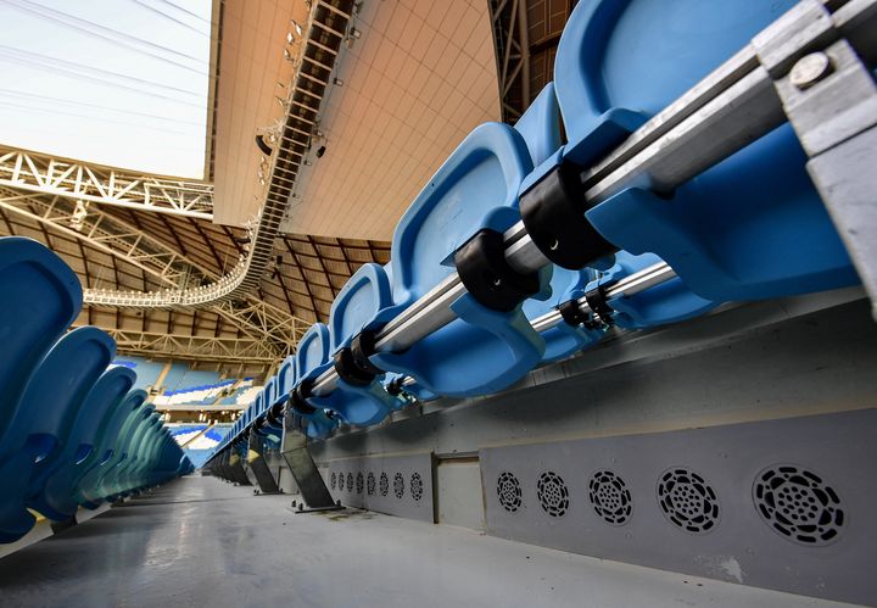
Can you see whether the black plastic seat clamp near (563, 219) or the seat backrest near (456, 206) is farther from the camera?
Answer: The seat backrest
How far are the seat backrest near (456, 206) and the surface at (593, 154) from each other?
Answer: 35.9 centimeters
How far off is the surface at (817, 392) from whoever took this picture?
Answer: 56.8 centimeters
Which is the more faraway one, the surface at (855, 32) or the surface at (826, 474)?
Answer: The surface at (826, 474)
